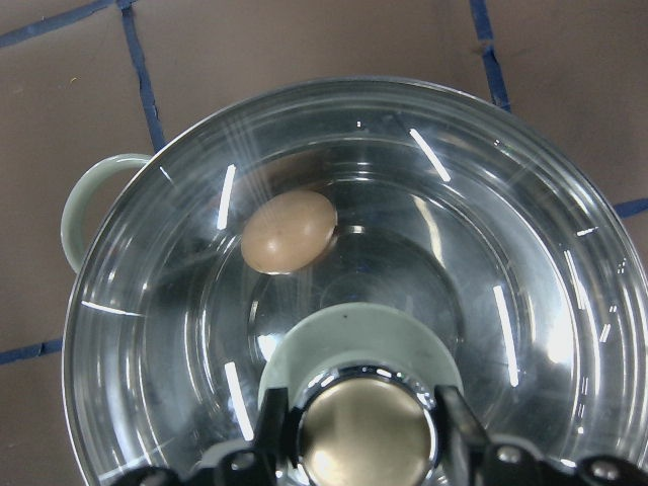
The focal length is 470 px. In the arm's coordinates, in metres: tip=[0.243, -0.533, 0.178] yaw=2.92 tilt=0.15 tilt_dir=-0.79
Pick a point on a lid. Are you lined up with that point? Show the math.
Lid: at (456, 222)
Where the gripper would land: (361, 415)
Error right in the picture ≈ 0.044 m
Error up in the picture ≈ 0.067 m
Picture right, in the arm's axes = (cos(yaw), sin(yaw)) = (cos(2.92), sin(2.92)) = (-0.976, 0.220)
Picture up, in the arm's axes = (-sin(yaw), cos(yaw)) = (-0.220, -0.976)
Move = error right * picture right + error up * picture up = 0.044 * (-0.976, 0.220) + 0.067 * (-0.220, -0.976) = (-0.058, -0.056) m
Target = tip + move = (0.243, -0.533) + (-0.058, -0.056) = (0.185, -0.589) m
Length of the move = sqrt((-0.058)^2 + (-0.056)^2) = 0.081 m
Lined up (within 0.02 m)? 0.081 >= 0.02, so no
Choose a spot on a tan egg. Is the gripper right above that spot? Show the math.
Tan egg: at (289, 232)
Where the gripper would land: (361, 415)
Error right in the picture ≈ -0.044 m
Error up in the picture ≈ 0.064 m
Picture right, in the arm's axes = (cos(yaw), sin(yaw)) = (cos(2.92), sin(2.92)) = (-0.976, 0.220)
Picture up, in the arm's axes = (-sin(yaw), cos(yaw)) = (-0.220, -0.976)
Move = error right * picture right + error up * picture up = -0.044 * (-0.976, 0.220) + 0.064 * (-0.220, -0.976) = (0.029, -0.072) m
Target = tip + move = (0.243, -0.533) + (0.029, -0.072) = (0.272, -0.605) m
Length of the move = sqrt(0.029^2 + (-0.072)^2) = 0.078 m
Lined up (within 0.02 m)? 0.078 >= 0.02, so no
